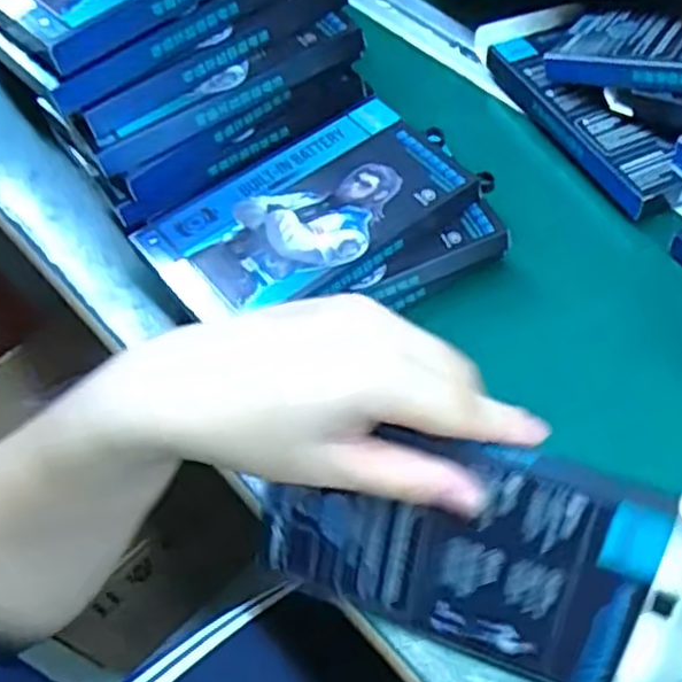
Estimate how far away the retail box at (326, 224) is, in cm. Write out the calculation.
Edge pixels: (180, 301), (444, 150)
Actual size ≈ 16.6 cm
Apparent size = √((444 − 180)² + (301 − 150)²) = 304 px
Focal length ≈ 800 px
Distance = focal length × actual size ÷ apparent size = 800 × 16.6 ÷ 304 = 43.7 cm
